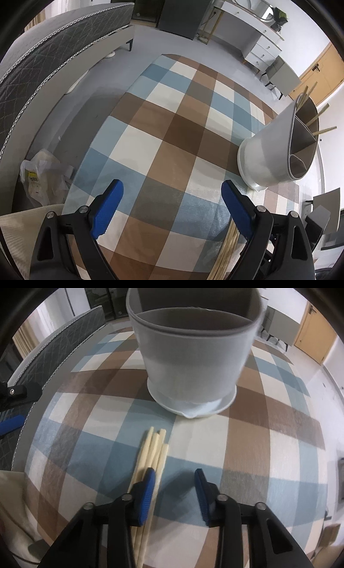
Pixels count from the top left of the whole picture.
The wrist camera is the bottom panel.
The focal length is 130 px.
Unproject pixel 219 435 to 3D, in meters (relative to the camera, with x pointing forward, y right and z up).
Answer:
(0.144, 0.049, 0.002)

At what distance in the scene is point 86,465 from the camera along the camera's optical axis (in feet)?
0.438

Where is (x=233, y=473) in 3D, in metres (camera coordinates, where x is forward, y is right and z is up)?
(0.127, 0.061, -0.037)

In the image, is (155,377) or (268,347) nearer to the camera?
(155,377)

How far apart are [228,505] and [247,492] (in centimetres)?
7.2

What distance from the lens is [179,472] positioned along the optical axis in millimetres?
130

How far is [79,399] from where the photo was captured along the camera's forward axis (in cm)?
17.7

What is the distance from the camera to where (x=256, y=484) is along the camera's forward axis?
0.120 m

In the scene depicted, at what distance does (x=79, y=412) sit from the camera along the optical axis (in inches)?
6.53

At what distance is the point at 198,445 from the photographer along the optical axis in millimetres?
140

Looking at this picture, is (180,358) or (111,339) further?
(111,339)

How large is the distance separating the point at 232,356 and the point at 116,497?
0.537 feet

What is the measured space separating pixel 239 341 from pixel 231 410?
10.3 cm

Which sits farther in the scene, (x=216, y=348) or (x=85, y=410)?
(x=85, y=410)

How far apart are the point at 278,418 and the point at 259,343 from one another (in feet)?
0.897

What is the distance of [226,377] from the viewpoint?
97 mm

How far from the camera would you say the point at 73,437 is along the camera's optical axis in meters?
0.149
